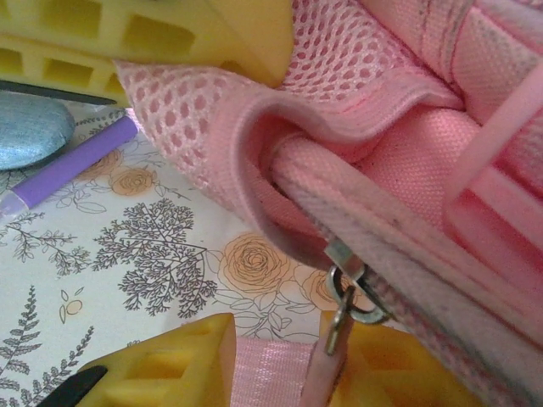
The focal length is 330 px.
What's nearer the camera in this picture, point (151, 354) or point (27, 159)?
point (151, 354)
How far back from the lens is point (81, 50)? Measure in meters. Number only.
0.052
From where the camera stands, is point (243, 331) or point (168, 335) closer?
point (168, 335)
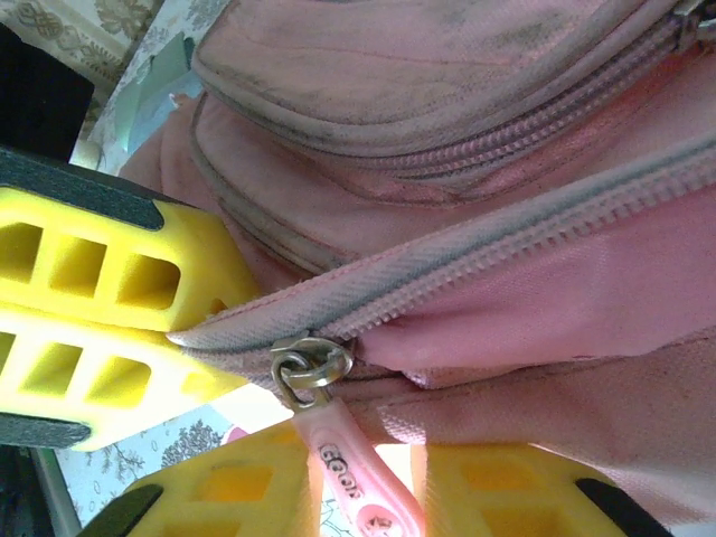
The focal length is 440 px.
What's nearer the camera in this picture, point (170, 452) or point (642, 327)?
point (642, 327)
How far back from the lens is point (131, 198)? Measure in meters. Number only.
0.081
